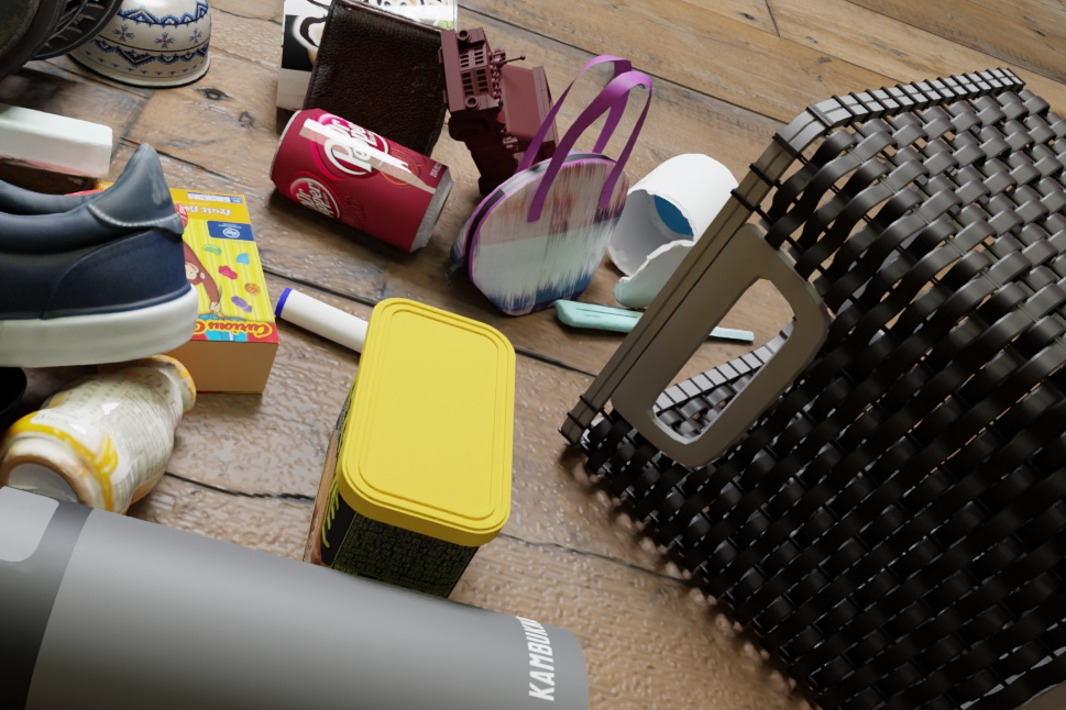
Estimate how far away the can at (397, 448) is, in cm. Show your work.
Edge pixels: (463, 316), (388, 584)
Actual size parallel to the image plane: about 13.2 cm
Size in pixels = sqrt((463 - 388)^2 + (584 - 316)^2) = 278 px
Focal length: about 1010 px
Depth = focal length * actual size / size in pixels = 1010 * 13.2 / 278 = 48.0 cm
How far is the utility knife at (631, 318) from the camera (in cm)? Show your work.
Edge pixels: (555, 311), (753, 340)
Actual size parallel to the image plane: about 14.1 cm
Size in pixels = sqrt((753 - 555)^2 + (340 - 311)^2) = 200 px
Depth = focal length * actual size / size in pixels = 1010 * 14.1 / 200 = 71.2 cm
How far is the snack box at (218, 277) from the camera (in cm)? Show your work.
Edge pixels: (225, 194), (224, 393)
Actual size parallel to the image plane: about 11.2 cm
Size in pixels = sqrt((225 - 224)^2 + (393 - 194)^2) = 199 px
Depth = focal length * actual size / size in pixels = 1010 * 11.2 / 199 = 56.8 cm
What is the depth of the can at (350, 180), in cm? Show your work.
Edge pixels: (278, 143), (440, 215)
Actual size parallel to the image plane: about 11.9 cm
Size in pixels = sqrt((440 - 278)^2 + (215 - 143)^2) = 177 px
Depth = focal length * actual size / size in pixels = 1010 * 11.9 / 177 = 67.9 cm
